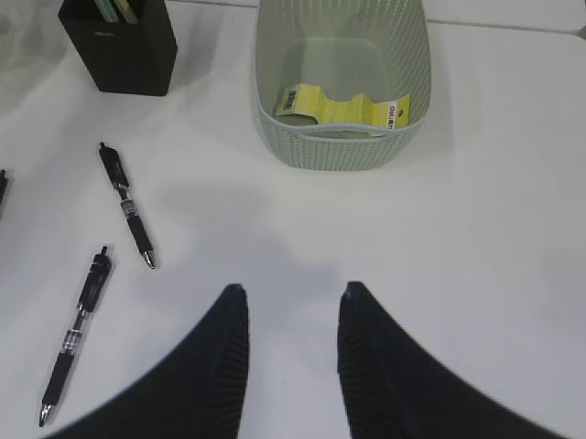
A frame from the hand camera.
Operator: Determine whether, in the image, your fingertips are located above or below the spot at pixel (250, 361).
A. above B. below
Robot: A.
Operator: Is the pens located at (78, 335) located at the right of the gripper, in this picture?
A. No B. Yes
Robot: A.
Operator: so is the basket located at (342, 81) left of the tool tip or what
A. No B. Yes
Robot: A.
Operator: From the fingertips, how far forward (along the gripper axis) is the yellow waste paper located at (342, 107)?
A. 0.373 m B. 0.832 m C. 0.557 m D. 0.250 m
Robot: A.
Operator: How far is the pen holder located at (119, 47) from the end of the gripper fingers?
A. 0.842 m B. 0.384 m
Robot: B.
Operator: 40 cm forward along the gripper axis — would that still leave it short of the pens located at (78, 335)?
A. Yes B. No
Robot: B.
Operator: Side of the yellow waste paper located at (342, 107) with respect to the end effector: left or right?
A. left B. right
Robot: B.
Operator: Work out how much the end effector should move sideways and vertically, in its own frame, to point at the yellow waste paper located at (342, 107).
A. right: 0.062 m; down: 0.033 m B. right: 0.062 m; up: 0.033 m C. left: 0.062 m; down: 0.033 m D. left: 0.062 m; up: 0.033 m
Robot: A.
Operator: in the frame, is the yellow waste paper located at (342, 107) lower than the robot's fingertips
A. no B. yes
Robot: A.
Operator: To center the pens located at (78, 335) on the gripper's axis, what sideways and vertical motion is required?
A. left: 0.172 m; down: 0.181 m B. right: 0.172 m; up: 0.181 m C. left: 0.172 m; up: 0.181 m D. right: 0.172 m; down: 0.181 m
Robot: A.
